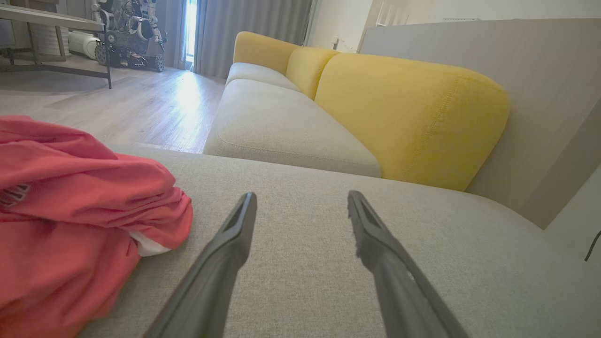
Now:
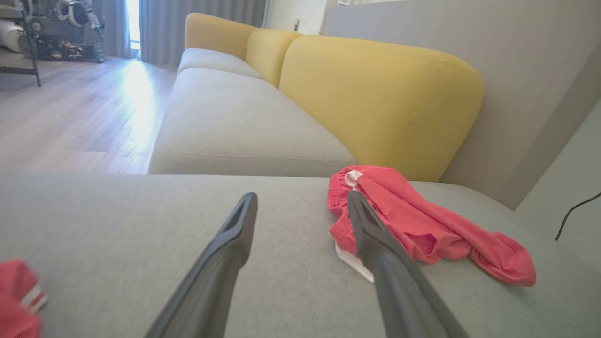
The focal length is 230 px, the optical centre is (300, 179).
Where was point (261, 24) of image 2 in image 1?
[303, 42]
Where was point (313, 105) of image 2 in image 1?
[345, 116]
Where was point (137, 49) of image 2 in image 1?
[191, 62]
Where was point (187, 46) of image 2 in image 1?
[234, 60]
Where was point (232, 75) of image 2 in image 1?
[273, 87]
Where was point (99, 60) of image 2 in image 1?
[159, 69]
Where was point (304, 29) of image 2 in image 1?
[342, 47]
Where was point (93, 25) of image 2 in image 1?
[156, 39]
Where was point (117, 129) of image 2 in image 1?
[171, 128]
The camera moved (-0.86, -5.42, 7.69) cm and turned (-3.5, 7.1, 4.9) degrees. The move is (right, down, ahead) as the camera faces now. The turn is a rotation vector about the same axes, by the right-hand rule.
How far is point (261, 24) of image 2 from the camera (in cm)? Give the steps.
Same point in image 1: (303, 42)
Lens distortion: small
Corrected for the turn = (303, 42) rotated by (3.5, -7.1, -4.9) degrees = (261, 22)
Disparity in y = 22 - 24 = -2 px, too small to triangulate
Depth by eye ≈ 313.3 cm
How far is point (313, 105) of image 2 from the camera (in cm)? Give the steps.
Same point in image 1: (345, 116)
Lens distortion: small
Corrected for the turn = (345, 116) rotated by (3.5, -7.1, -4.9) degrees = (310, 99)
Disparity in y = 99 - 105 = -6 px, too small to triangulate
Depth by eye ≈ 107.4 cm
